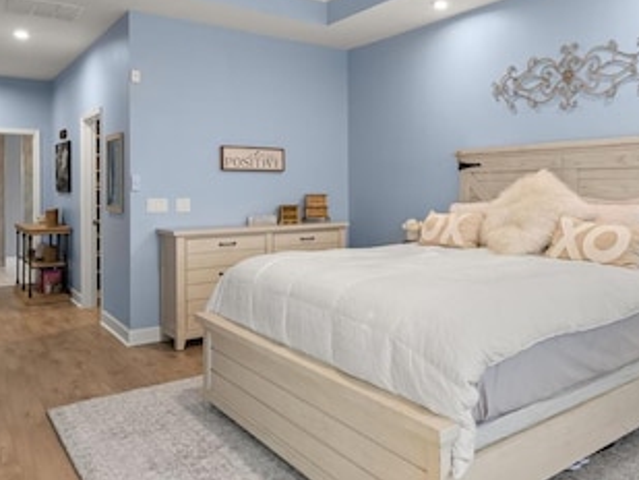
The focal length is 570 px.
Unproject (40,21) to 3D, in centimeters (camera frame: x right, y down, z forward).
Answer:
(-232, -189, 526)

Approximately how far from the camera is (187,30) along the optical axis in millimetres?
4917

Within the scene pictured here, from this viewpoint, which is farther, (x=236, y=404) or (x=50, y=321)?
(x=50, y=321)

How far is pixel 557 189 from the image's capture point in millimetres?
3372

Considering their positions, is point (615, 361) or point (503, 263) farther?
point (503, 263)

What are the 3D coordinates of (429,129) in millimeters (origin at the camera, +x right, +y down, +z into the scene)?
(966, -964, 4783)

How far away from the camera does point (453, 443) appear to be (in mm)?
1720

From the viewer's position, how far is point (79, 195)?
678 cm

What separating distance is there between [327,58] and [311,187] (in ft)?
4.27

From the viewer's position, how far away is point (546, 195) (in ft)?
11.0

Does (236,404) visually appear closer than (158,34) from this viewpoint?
Yes

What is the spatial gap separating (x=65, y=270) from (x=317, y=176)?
11.4ft

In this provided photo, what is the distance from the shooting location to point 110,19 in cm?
507

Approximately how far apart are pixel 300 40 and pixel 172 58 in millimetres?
1217

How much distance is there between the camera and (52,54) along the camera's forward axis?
21.8ft

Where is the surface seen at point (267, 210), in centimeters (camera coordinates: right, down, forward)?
(-43, -30, 544)

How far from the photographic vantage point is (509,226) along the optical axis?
3.35 meters

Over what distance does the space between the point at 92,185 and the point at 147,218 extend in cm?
172

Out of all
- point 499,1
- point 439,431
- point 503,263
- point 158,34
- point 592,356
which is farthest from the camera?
point 158,34

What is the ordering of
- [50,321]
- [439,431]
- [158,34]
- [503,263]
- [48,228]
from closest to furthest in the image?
[439,431]
[503,263]
[158,34]
[50,321]
[48,228]

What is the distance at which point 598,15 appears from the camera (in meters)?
3.33

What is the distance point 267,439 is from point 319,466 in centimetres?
44

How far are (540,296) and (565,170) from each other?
1.81 metres
